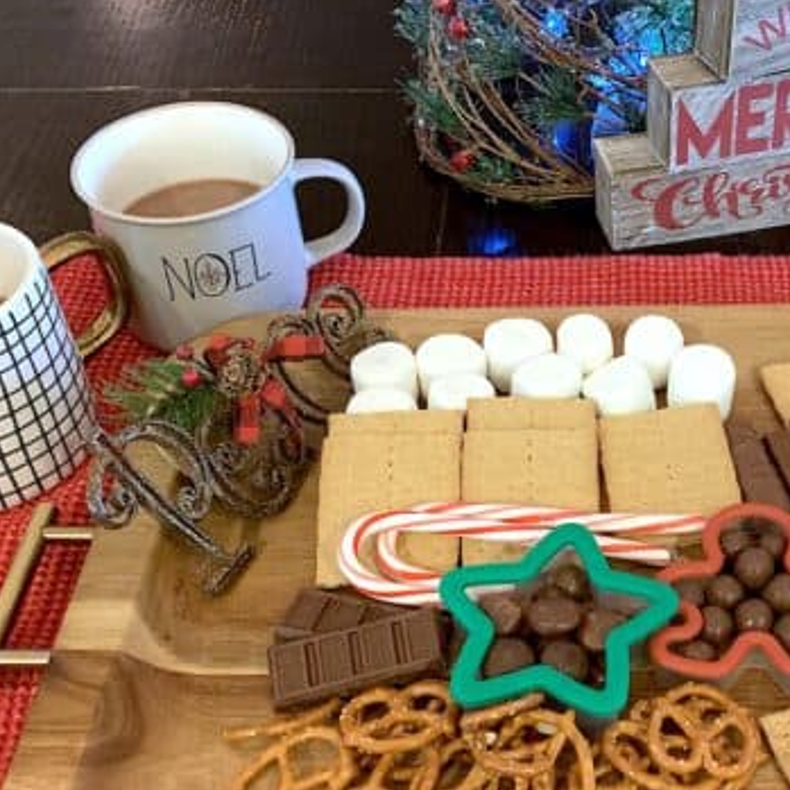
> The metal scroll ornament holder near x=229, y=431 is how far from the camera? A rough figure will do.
Roughly 78 cm.
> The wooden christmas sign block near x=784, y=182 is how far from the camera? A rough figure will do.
Roughly 93 cm.
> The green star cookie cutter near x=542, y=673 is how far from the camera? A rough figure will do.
Roughly 69 cm.
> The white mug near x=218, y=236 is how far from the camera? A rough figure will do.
Roughly 82 cm.
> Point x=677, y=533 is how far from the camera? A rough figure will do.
Roughly 76 cm.
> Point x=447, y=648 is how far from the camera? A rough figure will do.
Roughly 72 cm.
